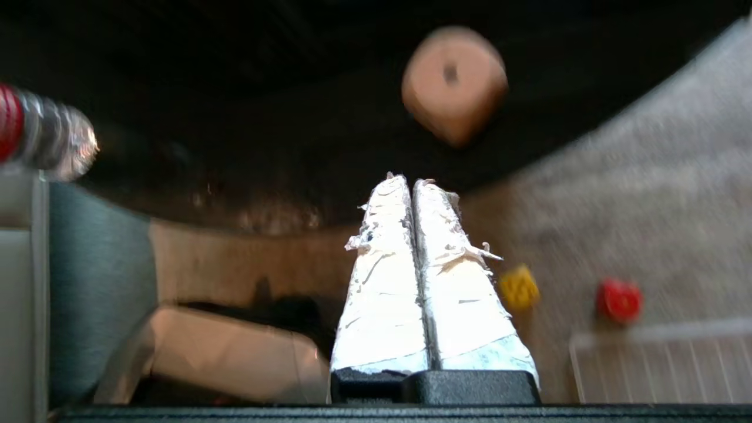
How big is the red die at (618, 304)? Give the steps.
Actual size ≈ 7.0 cm
Edge pixels: (614, 321), (624, 281)
Size in pixels = √((624 − 614)² + (321 − 281)²) = 41 px
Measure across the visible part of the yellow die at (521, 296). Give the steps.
Actual size ≈ 7.4 cm
Edge pixels: (509, 270), (528, 311)
Size in pixels = √((528 − 509)² + (311 − 270)²) = 45 px
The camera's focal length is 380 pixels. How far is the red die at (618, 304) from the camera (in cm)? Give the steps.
Depth = focal length × actual size / size in pixels = 380 × 7.0 / 41 = 64.9 cm
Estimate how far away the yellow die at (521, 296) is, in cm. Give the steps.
Depth = focal length × actual size / size in pixels = 380 × 7.4 / 45 = 62.5 cm
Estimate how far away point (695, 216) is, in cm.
61.0
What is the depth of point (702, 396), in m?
0.577
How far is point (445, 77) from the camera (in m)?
0.236
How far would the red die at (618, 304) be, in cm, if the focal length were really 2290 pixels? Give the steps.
Depth = focal length × actual size / size in pixels = 2290 × 7.0 / 41 = 391.0 cm
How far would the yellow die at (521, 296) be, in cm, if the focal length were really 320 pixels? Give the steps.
Depth = focal length × actual size / size in pixels = 320 × 7.4 / 45 = 52.6 cm
